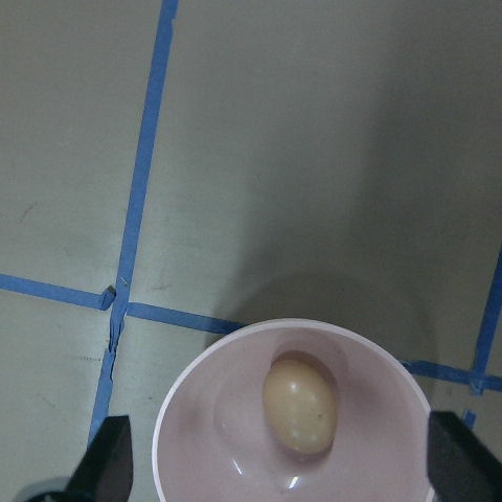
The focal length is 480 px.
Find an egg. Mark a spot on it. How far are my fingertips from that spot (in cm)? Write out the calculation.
Where the fingertips would meet: at (275, 426), depth ≈ 16.0 cm
Egg: at (298, 406), depth ≈ 28.3 cm
Forward = object depth − fingertip depth = 28.3 − 16.0 = 12.3 cm
Right of the fingertips ≈ 2.2 cm
Down from the fingertips ≈ 3.3 cm
Straight-line distance = √(forward² + right² + down²) = √(12.3² + 2.2² + 3.3²) = 12.9 cm
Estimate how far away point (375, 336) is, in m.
0.32
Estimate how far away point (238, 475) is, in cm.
31.3
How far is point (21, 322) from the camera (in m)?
0.33
